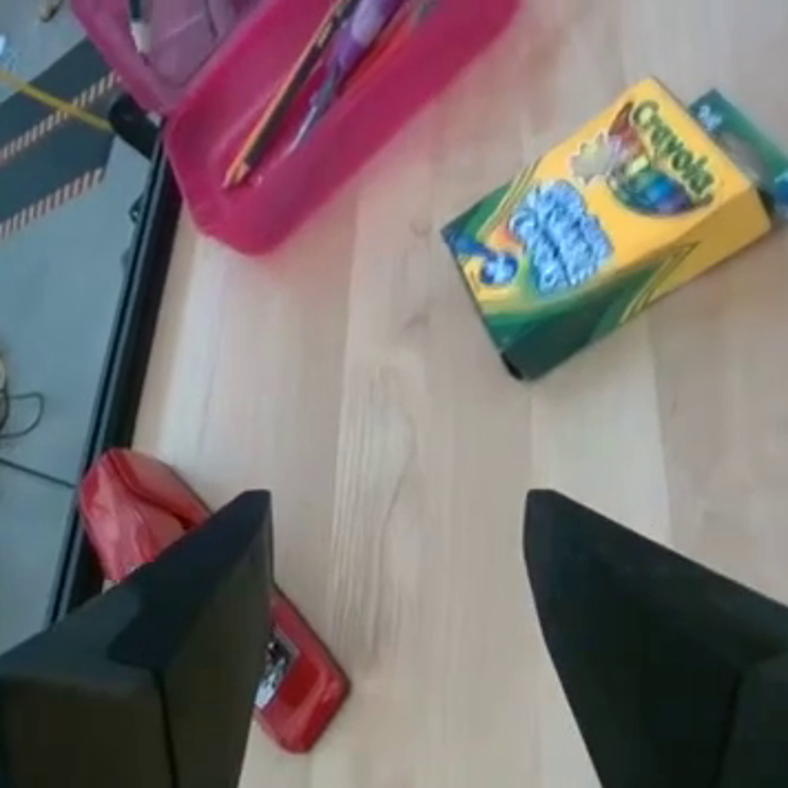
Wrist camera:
- Gust hitting the crayon box seen at (631,218) on its outward-facing side: would it move left or right in the photo?
= left
- In standard image coordinates, is the x value of the crayon box seen at (631,218) greater than half the image width?
= yes
